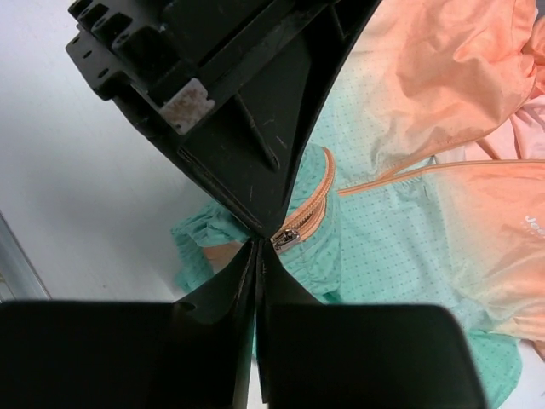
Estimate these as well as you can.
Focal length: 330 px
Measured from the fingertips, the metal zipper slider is 16 mm away.
